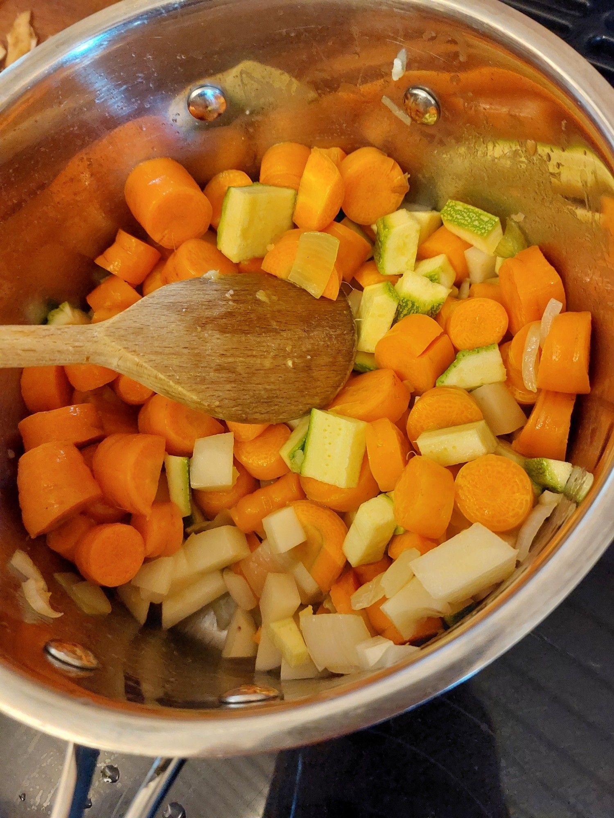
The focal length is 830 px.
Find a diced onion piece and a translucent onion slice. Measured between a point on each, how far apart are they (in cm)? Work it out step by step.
Diced onion piece: at (334, 640), depth ≈ 26.1 cm
Translucent onion slice: at (530, 359), depth ≈ 27.6 cm
Gap across the image ≈ 11.1 cm
Depth gap = 27.6 − 26.1 = 1.5 cm
Distance = √(gap across the image² + depth gap²) = √(11.1² + 1.5²) = 11.2 cm
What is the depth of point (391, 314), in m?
0.308
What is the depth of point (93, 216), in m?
0.308
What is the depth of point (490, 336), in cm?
29.2
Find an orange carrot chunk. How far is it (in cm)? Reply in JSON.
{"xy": [53, 486], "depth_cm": 26.9}
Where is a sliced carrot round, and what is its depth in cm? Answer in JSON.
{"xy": [321, 542], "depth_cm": 28.9}
